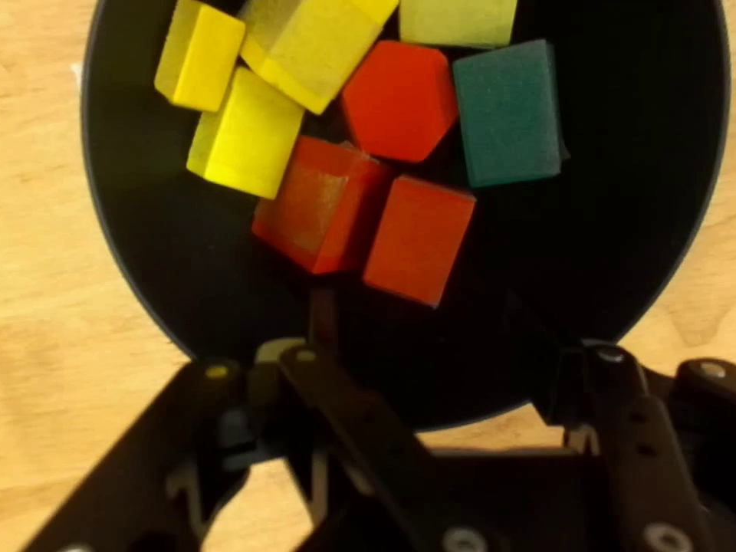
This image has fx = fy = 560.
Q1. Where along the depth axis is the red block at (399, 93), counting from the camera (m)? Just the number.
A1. 0.178

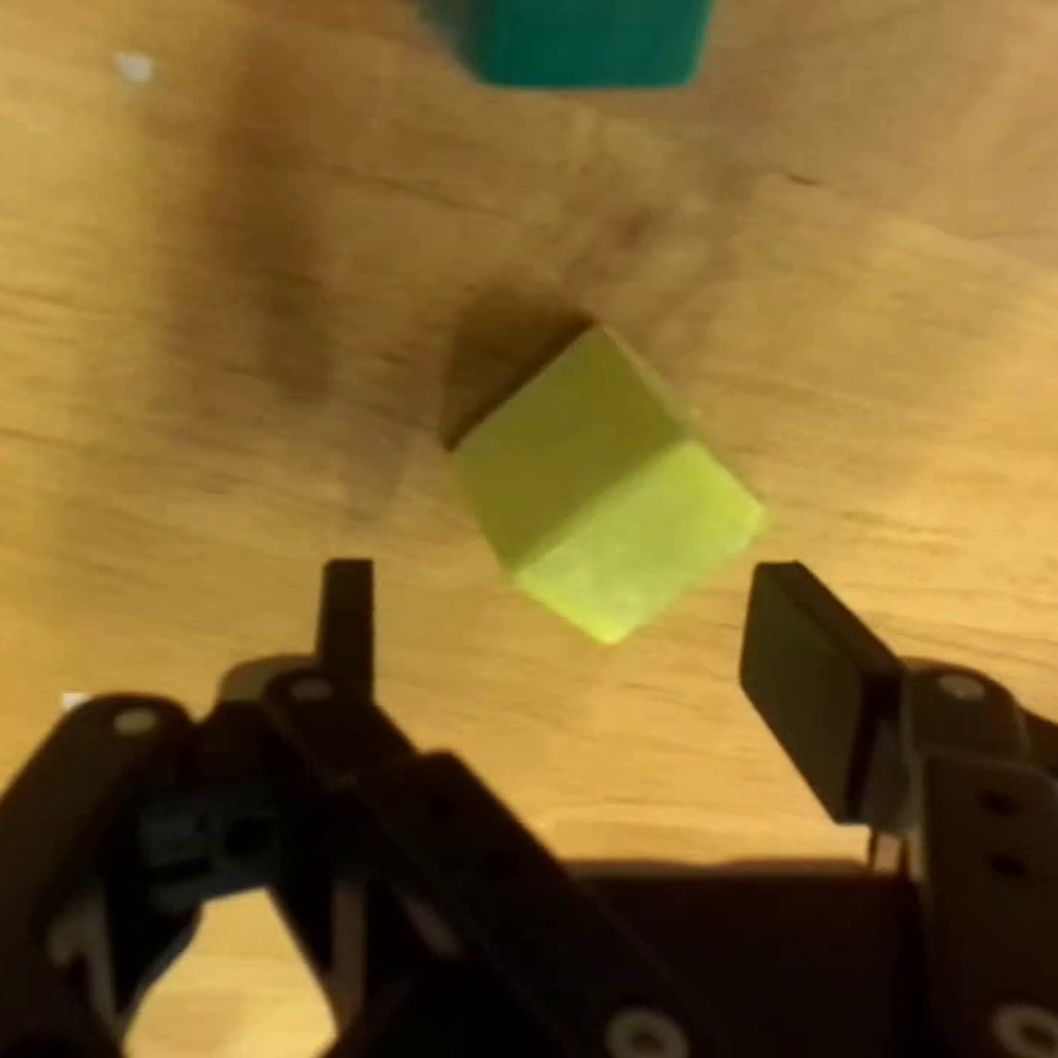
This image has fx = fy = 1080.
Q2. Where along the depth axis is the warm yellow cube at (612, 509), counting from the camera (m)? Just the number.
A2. 0.155

